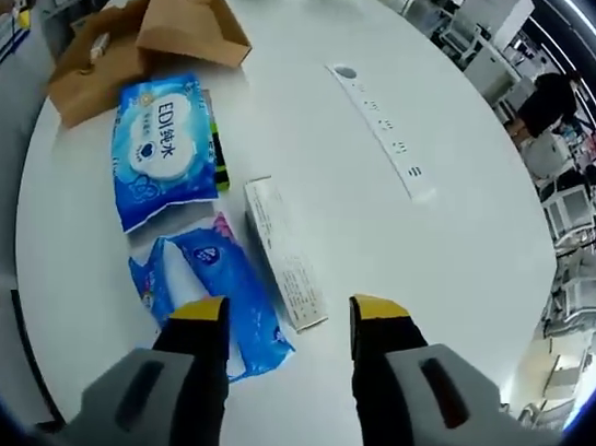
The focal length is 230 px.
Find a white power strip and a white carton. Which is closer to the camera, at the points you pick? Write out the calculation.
White power strip: pixel (389, 133), depth ≈ 31.3 cm
White carton: pixel (268, 215), depth ≈ 16.5 cm
Comparison: 16.5 < 31.3
Closer to the camera: white carton
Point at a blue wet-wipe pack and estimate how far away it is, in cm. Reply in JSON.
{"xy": [163, 161], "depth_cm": 19.4}
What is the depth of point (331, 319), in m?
0.20
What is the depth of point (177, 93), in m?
0.23
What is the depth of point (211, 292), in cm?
14.2
